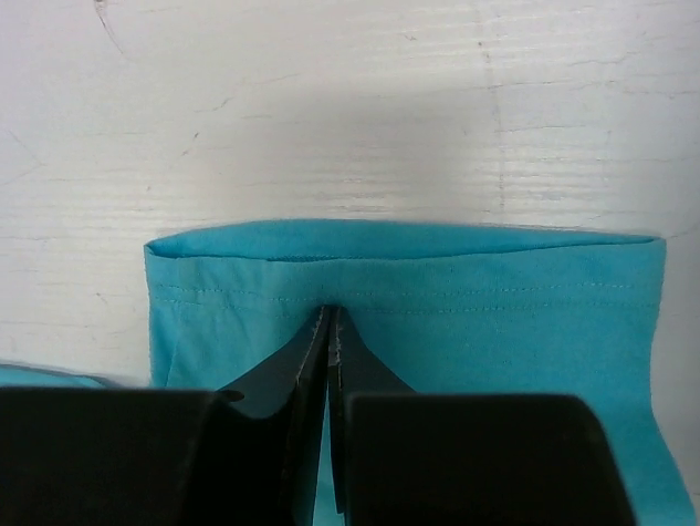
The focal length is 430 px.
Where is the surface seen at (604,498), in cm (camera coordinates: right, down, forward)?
(1.8, 1.7, 3.0)

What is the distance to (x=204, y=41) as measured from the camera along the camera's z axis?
140mm

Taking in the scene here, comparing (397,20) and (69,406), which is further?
(397,20)

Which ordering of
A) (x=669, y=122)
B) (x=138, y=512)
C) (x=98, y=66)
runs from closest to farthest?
1. (x=138, y=512)
2. (x=669, y=122)
3. (x=98, y=66)

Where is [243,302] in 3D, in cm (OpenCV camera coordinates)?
(-3.7, 1.4, 15.1)

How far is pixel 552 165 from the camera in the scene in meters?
0.129

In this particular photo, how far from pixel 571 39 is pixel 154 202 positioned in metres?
0.141

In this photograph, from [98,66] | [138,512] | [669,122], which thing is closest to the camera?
[138,512]

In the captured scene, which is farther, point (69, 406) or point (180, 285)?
point (180, 285)

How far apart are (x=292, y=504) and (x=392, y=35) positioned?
0.410 feet

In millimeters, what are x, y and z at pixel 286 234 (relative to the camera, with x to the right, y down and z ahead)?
(-21, -10, 145)

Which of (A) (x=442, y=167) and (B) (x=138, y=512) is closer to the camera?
(B) (x=138, y=512)

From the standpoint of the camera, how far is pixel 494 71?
0.127 m

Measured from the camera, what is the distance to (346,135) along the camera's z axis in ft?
0.450

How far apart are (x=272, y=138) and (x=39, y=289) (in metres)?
0.112

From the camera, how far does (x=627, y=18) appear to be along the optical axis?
11.9cm

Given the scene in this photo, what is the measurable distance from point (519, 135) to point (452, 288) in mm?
50

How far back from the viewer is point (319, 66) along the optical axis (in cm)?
13.5

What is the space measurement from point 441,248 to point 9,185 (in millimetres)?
161

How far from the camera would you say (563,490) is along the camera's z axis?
3.0 cm

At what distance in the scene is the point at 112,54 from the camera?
5.75 inches

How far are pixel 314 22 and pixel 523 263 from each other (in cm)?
9.8

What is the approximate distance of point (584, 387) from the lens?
137 millimetres
